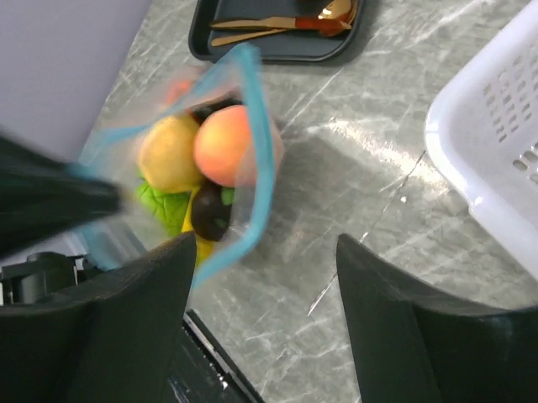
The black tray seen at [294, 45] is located 30 centimeters from the end effector's fingertips.
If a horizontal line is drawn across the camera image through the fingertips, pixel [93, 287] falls below it.
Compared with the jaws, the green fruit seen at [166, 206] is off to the left.
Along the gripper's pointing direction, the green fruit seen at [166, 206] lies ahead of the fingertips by 15 centimeters.
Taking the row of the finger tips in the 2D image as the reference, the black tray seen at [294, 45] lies above it.
